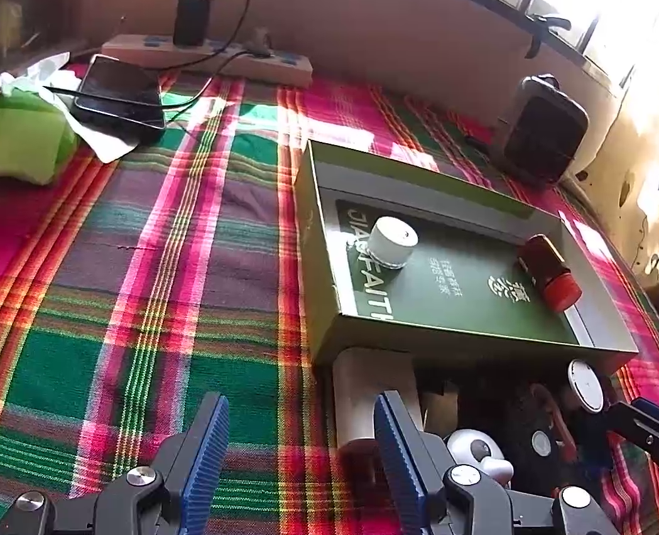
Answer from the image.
Question: How far is the small white jar at column 394, row 241 from where the picture was taken? Roughly is fine.
Answer: About 22 centimetres.

Question: What's the range from the camera to the spot at column 538, row 427? Roughly is fine.
Answer: The depth is 16 centimetres.

Question: Is the round white-lidded tin at column 586, row 385 out past 9 centimetres from the camera? Reply YES or NO.
Answer: YES.

Question: Looking at this photo, what's the depth of the power strip at column 206, row 54? Roughly is fine.
Answer: I'd estimate 38 centimetres.

Question: Which object has the greater depth, the green tissue pack at column 5, row 142 or the phone at column 121, row 95?
Answer: It would be the phone.

Question: Distance from camera: which is greater, the red cap at column 563, row 294 or the shallow green box at column 319, row 252?
Answer: The red cap sits farther back.

